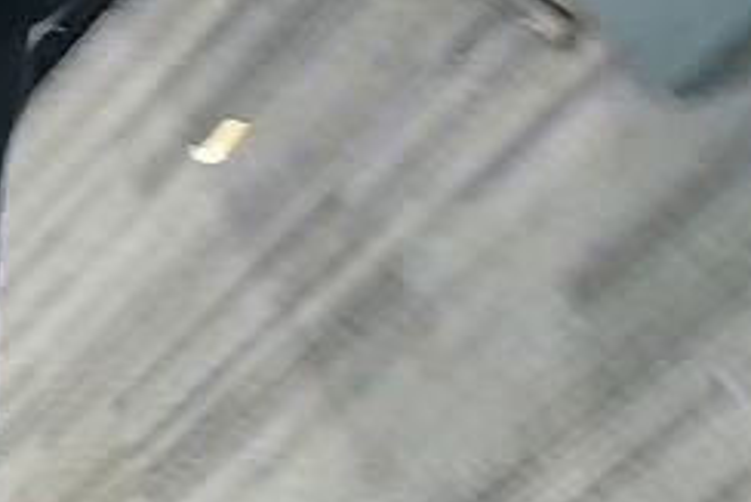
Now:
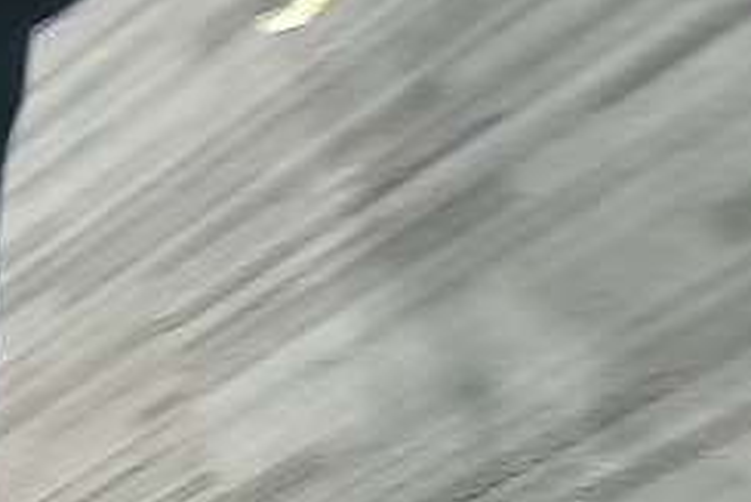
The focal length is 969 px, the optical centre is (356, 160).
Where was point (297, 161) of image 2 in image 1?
[226, 285]
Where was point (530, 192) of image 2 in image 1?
[422, 285]
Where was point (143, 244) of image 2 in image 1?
[106, 380]
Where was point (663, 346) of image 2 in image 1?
[540, 415]
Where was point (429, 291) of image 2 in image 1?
[344, 390]
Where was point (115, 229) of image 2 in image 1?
[83, 369]
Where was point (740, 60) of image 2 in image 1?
[577, 143]
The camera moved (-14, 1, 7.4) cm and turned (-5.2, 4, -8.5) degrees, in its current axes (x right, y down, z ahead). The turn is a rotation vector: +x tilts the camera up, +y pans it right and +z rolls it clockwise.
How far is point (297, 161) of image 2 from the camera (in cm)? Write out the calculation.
Same point in image 1: (226, 285)
Lens distortion: small
Without the rotation = (226, 285) rotated by (5.2, -4, 8.5) degrees = (147, 172)
Shift in x = 147 - 297 = -150 px
Pixels from centre = 147 - 356 = -209 px
Depth = (focal length * move right - pixels from centre * move ahead) / shift = (969 * (-14) - (-209) * 7.4) / (-150) = (-13566 - (-1546.6)) / (-150) = -12019.4 / (-150) = 80.1 cm
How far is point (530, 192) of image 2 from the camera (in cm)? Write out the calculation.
Same point in image 1: (422, 285)
Lens distortion: small
Without the rotation = (422, 285) rotated by (5.2, -4, 8.5) degrees = (342, 200)
Shift in x = 342 - 530 = -188 px
Pixels from centre = 342 - 356 = -14 px
Depth = (focal length * move right - pixels from centre * move ahead) / shift = (969 * (-14) - (-14) * 7.4) / (-188) = (-13566 - (-103.6)) / (-188) = -13462.4 / (-188) = 71.6 cm
